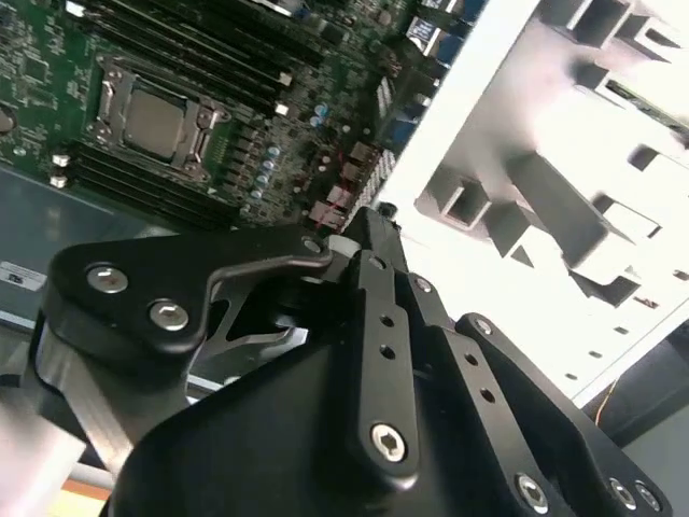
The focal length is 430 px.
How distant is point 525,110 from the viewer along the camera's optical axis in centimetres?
33.0

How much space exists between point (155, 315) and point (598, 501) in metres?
0.087

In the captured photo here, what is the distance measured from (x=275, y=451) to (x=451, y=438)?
35mm

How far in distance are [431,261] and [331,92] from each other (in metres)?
0.185

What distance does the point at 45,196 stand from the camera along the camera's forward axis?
1.149 feet

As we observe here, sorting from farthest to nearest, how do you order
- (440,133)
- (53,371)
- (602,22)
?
(602,22), (440,133), (53,371)

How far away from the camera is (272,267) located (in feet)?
0.338

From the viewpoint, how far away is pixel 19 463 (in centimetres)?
38.6

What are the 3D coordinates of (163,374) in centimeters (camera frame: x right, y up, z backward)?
(-3.0, -2.0, -7.1)

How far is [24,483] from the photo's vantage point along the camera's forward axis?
38.8cm

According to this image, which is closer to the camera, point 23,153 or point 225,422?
point 225,422

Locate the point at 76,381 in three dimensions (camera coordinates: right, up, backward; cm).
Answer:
(-4.6, -2.2, -7.2)

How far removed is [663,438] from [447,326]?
206.8 centimetres

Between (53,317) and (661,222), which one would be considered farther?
(661,222)

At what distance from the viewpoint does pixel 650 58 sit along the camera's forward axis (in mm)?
305

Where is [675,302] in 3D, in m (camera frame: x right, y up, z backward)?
(0.338, -0.048, -0.429)

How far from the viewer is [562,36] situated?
0.302m

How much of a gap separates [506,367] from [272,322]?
0.201 ft

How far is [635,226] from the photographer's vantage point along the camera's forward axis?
36.8cm

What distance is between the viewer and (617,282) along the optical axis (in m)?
0.384

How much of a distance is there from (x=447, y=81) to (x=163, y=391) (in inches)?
5.97

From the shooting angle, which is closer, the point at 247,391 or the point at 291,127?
the point at 247,391

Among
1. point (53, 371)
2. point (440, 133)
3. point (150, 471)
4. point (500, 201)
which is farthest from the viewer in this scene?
point (500, 201)
